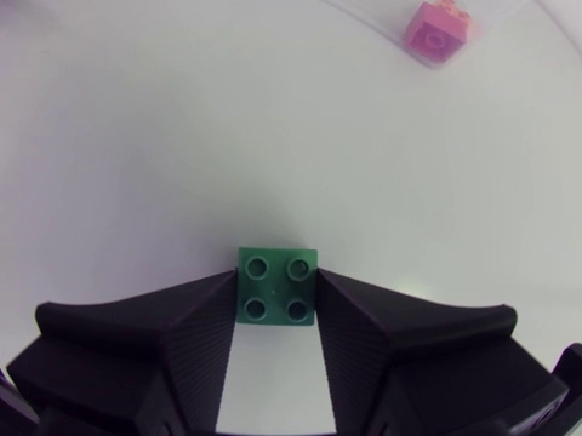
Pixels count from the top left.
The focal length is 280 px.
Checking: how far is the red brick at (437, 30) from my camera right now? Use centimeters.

11.7 cm

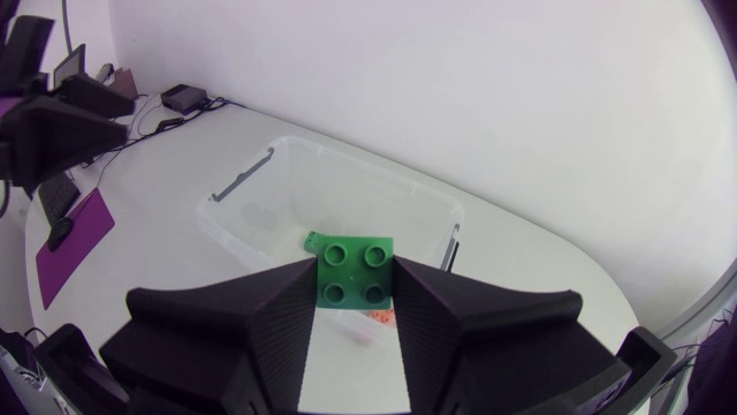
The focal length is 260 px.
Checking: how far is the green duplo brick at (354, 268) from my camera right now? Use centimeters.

10.1 cm

